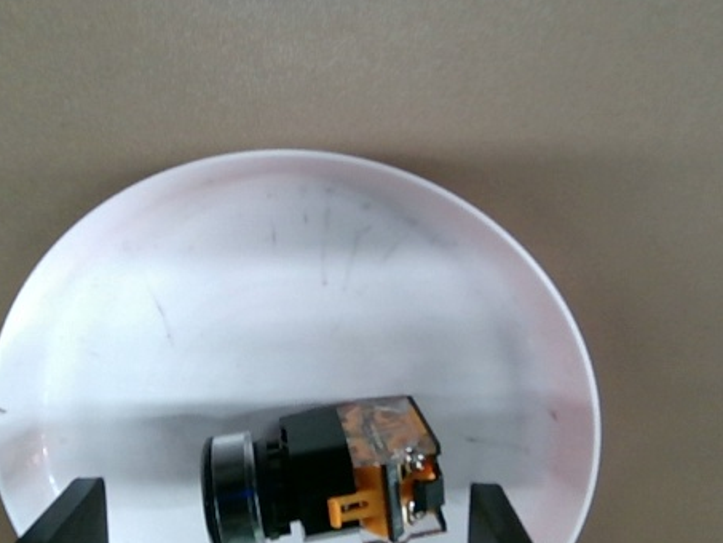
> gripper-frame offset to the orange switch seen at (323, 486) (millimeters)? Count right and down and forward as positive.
[8, -1, 5]
